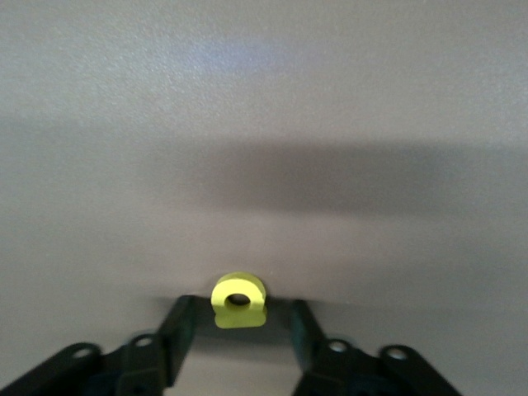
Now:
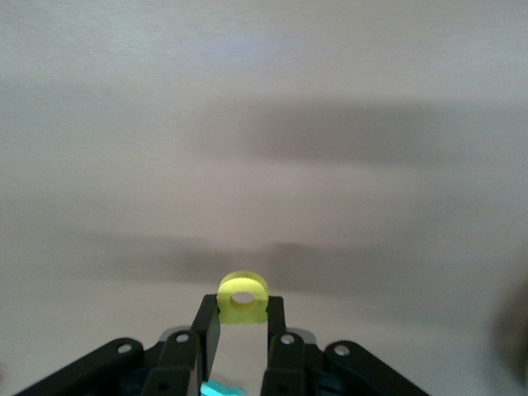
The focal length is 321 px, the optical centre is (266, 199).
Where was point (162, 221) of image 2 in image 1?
[227, 275]
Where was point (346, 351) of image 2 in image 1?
on the gripper
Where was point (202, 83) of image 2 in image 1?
[299, 94]
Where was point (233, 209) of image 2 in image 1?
[325, 260]
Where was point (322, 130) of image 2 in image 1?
[452, 158]
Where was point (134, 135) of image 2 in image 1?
[203, 161]
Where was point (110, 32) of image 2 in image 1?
[185, 28]
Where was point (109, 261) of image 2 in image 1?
[150, 327]
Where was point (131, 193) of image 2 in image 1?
[190, 237]
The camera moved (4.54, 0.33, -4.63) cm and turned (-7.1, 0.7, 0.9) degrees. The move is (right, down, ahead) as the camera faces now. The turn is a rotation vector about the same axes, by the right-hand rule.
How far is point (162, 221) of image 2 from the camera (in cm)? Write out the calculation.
Match in image 1: (227, 275)
Lens distortion: small
With the camera's turn undone = (227, 275) rotated by (7.1, -0.7, -0.9) degrees = (225, 235)
Shift in x = 225 - 162 = 63 px
Pixels from centre = 225 - 266 = -41 px
Depth = (focal length * move right - pixels from centre * move ahead) / shift = (321 * 4.54 - (-41) * (-4.63)) / 63 = (1457.34 - 189.83) / 63 = 1267.51 / 63 = 20.1 cm
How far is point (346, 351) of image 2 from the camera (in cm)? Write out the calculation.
Match in image 1: it moves with the camera, so can't triangulate
Depth ≈ 10.7 cm
